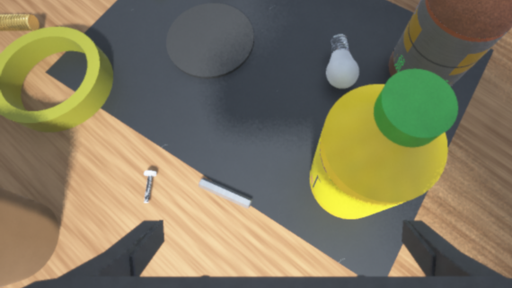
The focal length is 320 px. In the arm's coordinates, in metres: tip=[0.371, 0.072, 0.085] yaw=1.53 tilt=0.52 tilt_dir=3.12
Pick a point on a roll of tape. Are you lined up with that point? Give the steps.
Roll of tape: pixel (34, 53)
Spot straight below the gripper: (285, 237)
Gap right in the picture ≈ -0.241 m
Gap up in the picture ≈ 0.166 m
Picture right, in the arm's axes = (cos(yaw), sin(yaw)) = (cos(1.53), sin(1.53)) = (0.041, 0.999)
Picture up, in the arm's axes = (-sin(yaw), cos(yaw)) = (-0.999, 0.041)
Move = gap right × picture right + gap up × picture up = -0.241 × (0.041, 0.999) + 0.166 × (-0.999, 0.041) = (-0.176, -0.234) m
Target = tip + move = (0.371, 0.072) + (-0.176, -0.234) = (0.195, -0.162) m
Distance to move = √((-0.176)² + (-0.234)²) = 0.293 m
Lined up (within 0.02 m)? 0.293 ≥ 0.02, so no
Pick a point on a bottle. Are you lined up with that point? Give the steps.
Bottle: pixel (380, 150)
Spot straight below the gripper: (285, 237)
Gap right in the picture ≈ 0.044 m
Gap up in the picture ≈ 0.035 m
Picture right, in the arm's axes = (cos(yaw), sin(yaw)) = (cos(1.53), sin(1.53)) = (0.041, 0.999)
Picture up, in the arm's axes = (-sin(yaw), cos(yaw)) = (-0.999, 0.041)
Move = gap right × picture right + gap up × picture up = 0.044 × (0.041, 0.999) + 0.035 × (-0.999, 0.041) = (-0.033, 0.045) m
Target = tip + move = (0.371, 0.072) + (-0.033, 0.045) = (0.338, 0.117) m
Distance to move = √((-0.033)² + 0.045²) = 0.056 m
Lined up (within 0.02 m)? 0.056 ≥ 0.02, so no
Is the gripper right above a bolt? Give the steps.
Bolt: pixel (148, 184)
Spot straight below the gripper: (285, 237)
Gap right in the picture ≈ -0.115 m
Gap up in the picture ≈ 0.042 m
Picture right, in the arm's axes = (cos(yaw), sin(yaw)) = (cos(1.53), sin(1.53)) = (0.041, 0.999)
Picture up, in the arm's axes = (-sin(yaw), cos(yaw)) = (-0.999, 0.041)
Move = gap right × picture right + gap up × picture up = -0.115 × (0.041, 0.999) + 0.042 × (-0.999, 0.041) = (-0.047, -0.113) m
Target = tip + move = (0.371, 0.072) + (-0.047, -0.113) = (0.324, -0.041) m
Distance to move = √((-0.047)² + (-0.113)²) = 0.122 m
Lined up (within 0.02 m)? 0.122 ≥ 0.02, so no
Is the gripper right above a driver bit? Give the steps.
Driver bit: pixel (225, 193)
Spot straight below the gripper: (285, 237)
Gap right in the picture ≈ -0.049 m
Gap up in the picture ≈ 0.034 m
Picture right, in the arm's axes = (cos(yaw), sin(yaw)) = (cos(1.53), sin(1.53)) = (0.041, 0.999)
Picture up, in the arm's axes = (-sin(yaw), cos(yaw)) = (-0.999, 0.041)
Move = gap right × picture right + gap up × picture up = -0.049 × (0.041, 0.999) + 0.034 × (-0.999, 0.041) = (-0.036, -0.048) m
Target = tip + move = (0.371, 0.072) + (-0.036, -0.048) = (0.335, 0.024) m
Distance to move = √((-0.036)² + (-0.048)²) = 0.060 m
Lined up (within 0.02 m)? 0.060 ≥ 0.02, so no
